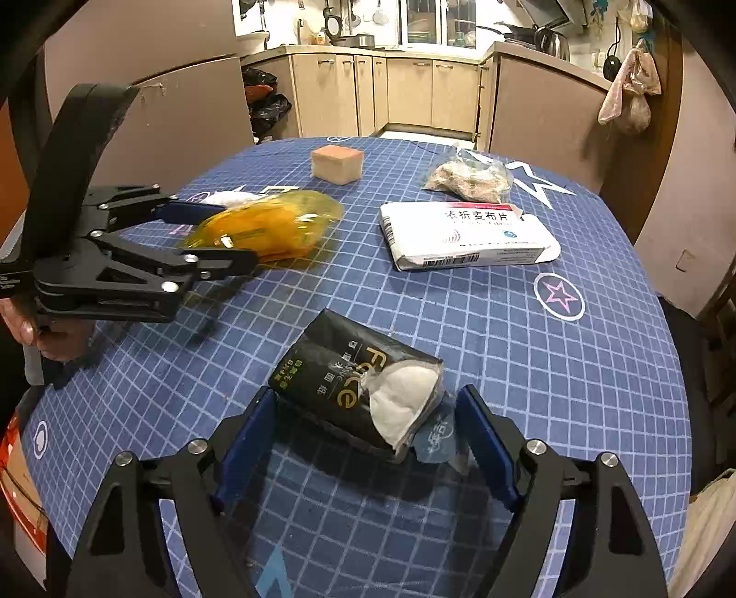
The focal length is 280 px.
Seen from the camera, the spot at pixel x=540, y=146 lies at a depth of 77 cm.
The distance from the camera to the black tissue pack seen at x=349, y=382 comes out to 10 cm.
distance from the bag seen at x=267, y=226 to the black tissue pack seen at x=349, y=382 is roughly 11 cm
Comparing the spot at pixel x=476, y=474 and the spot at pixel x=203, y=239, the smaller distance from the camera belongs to the spot at pixel x=476, y=474.
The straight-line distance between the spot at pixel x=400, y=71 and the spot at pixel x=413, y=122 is 52 cm.
